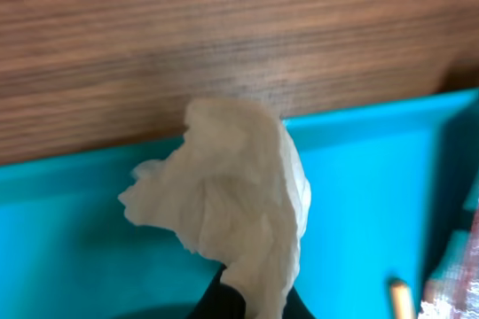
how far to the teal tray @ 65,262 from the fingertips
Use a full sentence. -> From the end effector fingertips to the teal tray @ 65,262 it is 7.4 cm.
